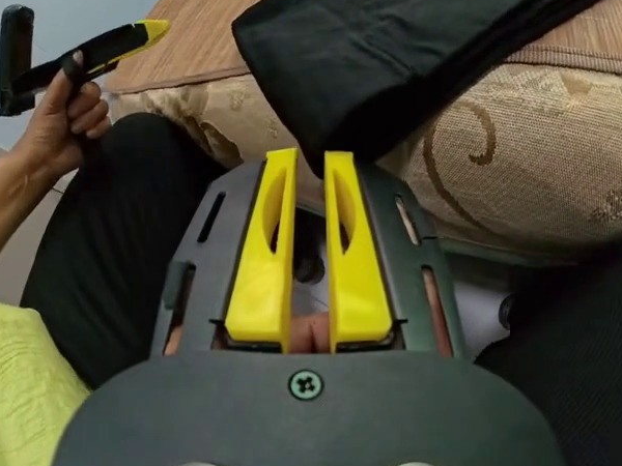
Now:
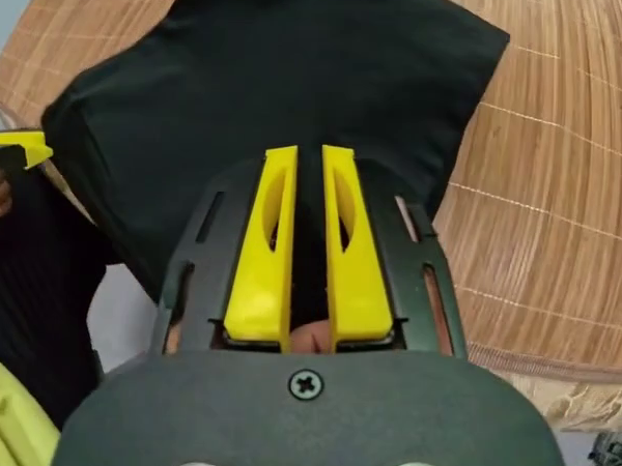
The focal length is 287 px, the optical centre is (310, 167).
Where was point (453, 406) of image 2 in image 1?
on the gripper
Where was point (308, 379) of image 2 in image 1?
on the gripper
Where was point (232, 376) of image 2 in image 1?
on the gripper
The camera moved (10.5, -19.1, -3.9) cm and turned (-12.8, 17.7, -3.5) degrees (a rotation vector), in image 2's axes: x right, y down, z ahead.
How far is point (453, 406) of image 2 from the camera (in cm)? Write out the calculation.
Same point in image 1: it moves with the camera, so can't triangulate
Estimated depth ~ 3.9 cm
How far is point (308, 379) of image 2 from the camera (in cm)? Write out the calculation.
Same point in image 1: it moves with the camera, so can't triangulate
Estimated depth ~ 4.7 cm
